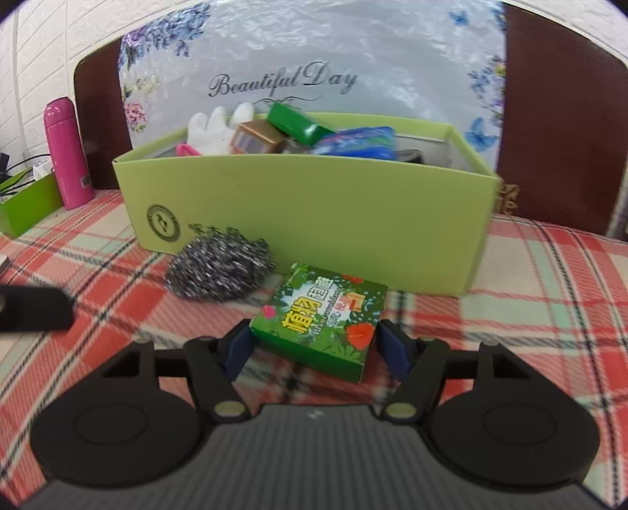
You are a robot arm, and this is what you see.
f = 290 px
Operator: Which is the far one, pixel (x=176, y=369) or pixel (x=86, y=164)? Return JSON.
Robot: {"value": "pixel (x=86, y=164)"}
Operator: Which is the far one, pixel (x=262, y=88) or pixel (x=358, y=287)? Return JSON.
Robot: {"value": "pixel (x=262, y=88)"}
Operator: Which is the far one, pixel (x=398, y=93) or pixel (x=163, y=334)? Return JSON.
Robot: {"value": "pixel (x=398, y=93)"}
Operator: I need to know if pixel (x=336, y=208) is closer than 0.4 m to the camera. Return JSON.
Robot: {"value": true}
